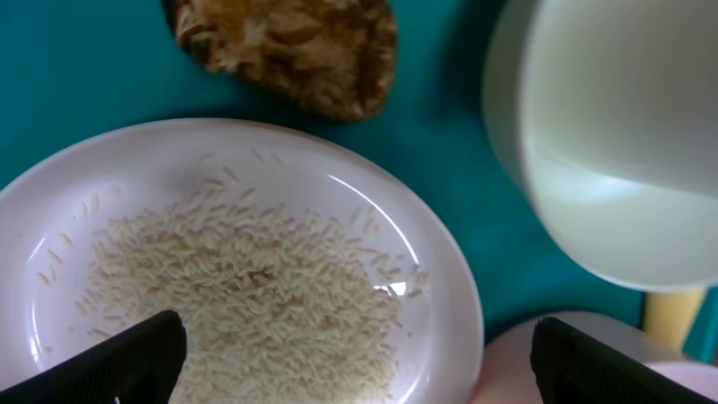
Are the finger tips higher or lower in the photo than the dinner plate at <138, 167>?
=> The finger tips are lower in the photo.
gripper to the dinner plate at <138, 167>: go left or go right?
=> Looks like left.
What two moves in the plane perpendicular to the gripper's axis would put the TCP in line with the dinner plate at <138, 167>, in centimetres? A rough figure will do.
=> Shift 7 centimetres to the left and 3 centimetres up.
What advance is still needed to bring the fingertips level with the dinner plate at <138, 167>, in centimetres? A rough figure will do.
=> Roughly 4 centimetres ahead of the tips.
